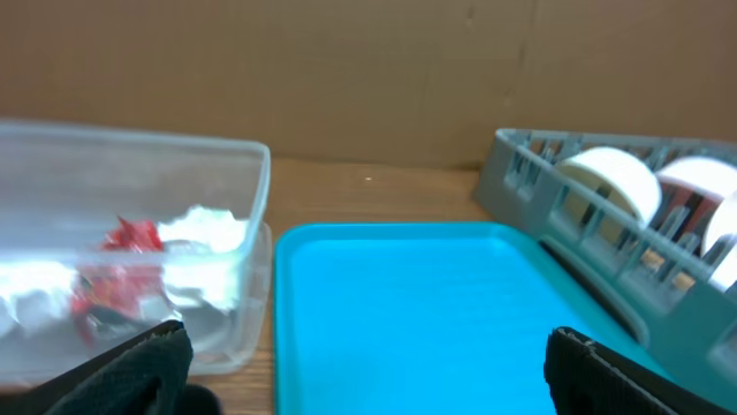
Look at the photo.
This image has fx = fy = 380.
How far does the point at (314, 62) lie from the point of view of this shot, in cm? 54.2 cm
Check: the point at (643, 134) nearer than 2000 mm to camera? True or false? true
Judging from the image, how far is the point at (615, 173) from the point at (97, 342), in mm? 465 mm
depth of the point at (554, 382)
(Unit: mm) 92 mm
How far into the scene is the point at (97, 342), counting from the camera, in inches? 9.8 in
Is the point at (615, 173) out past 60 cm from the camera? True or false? false
